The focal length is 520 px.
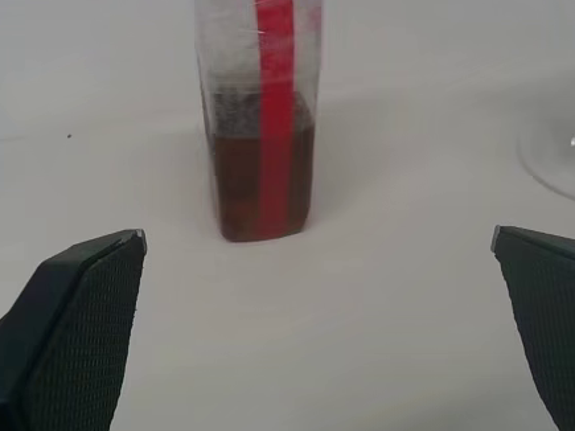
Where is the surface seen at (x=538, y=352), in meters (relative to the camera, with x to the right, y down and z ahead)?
(0.042, 0.023, 0.089)

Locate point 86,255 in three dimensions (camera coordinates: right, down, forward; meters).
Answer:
(-0.031, 0.006, 0.080)

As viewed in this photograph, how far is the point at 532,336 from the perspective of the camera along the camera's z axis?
90 mm

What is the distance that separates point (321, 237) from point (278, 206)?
3.3 centimetres

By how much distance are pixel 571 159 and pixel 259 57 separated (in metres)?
0.199

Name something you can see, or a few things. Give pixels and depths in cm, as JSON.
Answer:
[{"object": "drink", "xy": [255, 169], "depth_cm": 21.4}]

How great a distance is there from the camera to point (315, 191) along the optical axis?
270 millimetres

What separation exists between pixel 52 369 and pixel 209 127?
0.155m

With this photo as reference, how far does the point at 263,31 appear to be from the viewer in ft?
0.572

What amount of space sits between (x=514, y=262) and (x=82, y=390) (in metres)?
0.076

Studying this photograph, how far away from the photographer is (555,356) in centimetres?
8.3

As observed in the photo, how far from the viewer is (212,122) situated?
7.93 inches

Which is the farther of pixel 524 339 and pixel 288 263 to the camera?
pixel 288 263

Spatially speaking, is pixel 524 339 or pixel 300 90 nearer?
pixel 524 339

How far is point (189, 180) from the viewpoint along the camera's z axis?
0.895 feet

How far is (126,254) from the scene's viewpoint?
9.4 centimetres

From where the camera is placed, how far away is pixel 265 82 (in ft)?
0.617
